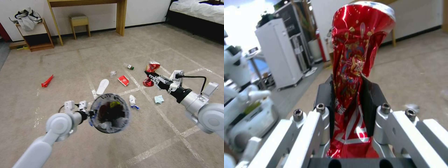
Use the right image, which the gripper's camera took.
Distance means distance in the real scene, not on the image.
> Distance from the point at (414, 96) to the point at (231, 130)? Reply in plain English.
The distance is about 6.4ft.
> Distance from the point at (299, 90) to the point at (401, 97)? Reply in plain English.
The distance is about 5.7ft.
> Distance from the point at (405, 6) to the point at (418, 12)? Reply in plain English.
The distance is about 0.8ft.
